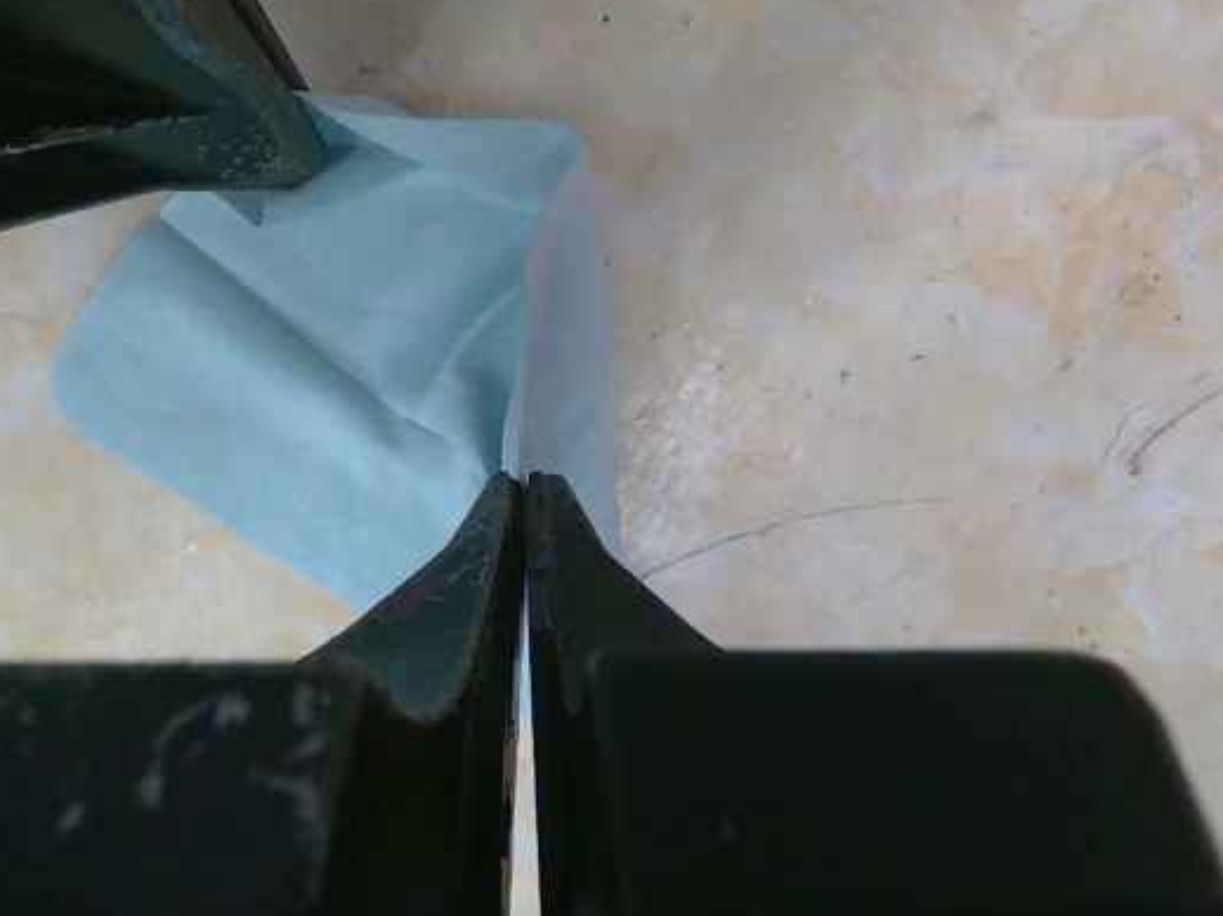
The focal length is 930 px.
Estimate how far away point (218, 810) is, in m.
0.031
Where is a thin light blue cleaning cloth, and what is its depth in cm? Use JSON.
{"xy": [317, 362], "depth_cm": 19.2}
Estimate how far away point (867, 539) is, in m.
0.207
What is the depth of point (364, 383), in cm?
19.3
